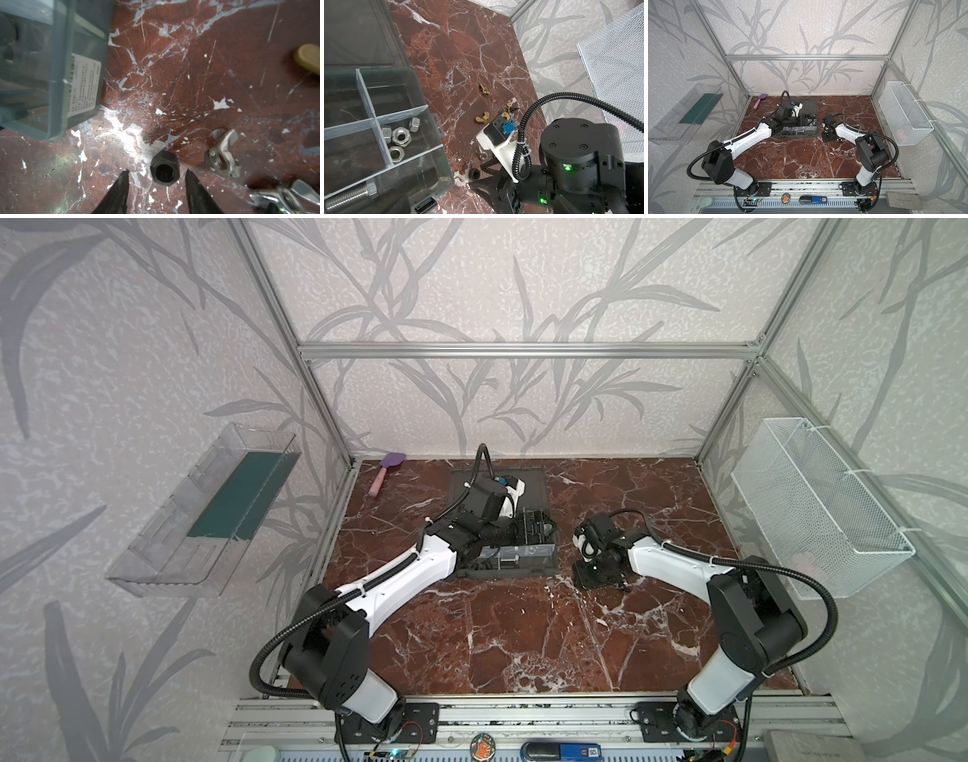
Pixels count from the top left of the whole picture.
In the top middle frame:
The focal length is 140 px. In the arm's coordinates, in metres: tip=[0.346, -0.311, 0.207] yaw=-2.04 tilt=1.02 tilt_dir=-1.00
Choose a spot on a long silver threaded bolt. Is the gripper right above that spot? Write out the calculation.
Long silver threaded bolt: at (349, 198)
Where the gripper would land: (406, 191)
Offset right in the picture ≈ -0.070 m
Offset up in the picture ≈ -0.004 m
Picture right, in the arm's axes = (cos(yaw), sin(yaw)) = (cos(-2.04), sin(-2.04)) = (-0.452, -0.892)
Picture up, in the arm's axes = (-sin(yaw), cos(yaw)) = (0.892, -0.452)
Move = offset right · picture right + offset up · picture up = -0.070 · (-0.452, -0.892) + (-0.004) · (0.892, -0.452) = (0.028, 0.064) m
New position = tip + move = (0.346, -0.311) + (0.028, 0.064) = (0.374, -0.247) m
Distance to move = √(0.028² + 0.064²) = 0.070 m
Lined up (within 0.02 m)? 0.070 ≥ 0.02, so no
